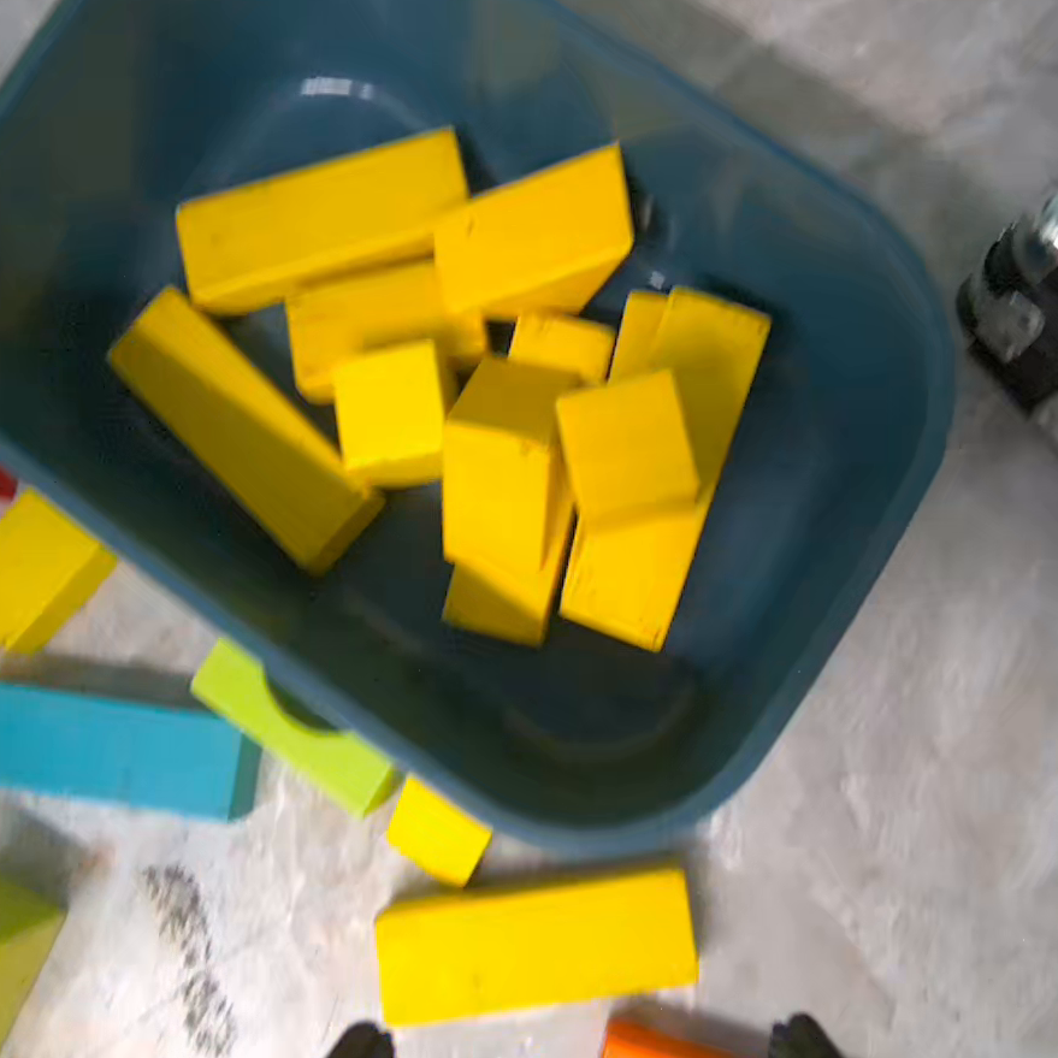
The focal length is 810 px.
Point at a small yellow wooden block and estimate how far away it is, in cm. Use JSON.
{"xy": [223, 409], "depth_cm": 24.5}
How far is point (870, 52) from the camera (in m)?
0.263
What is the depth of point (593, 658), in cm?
24.6
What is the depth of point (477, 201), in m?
0.235
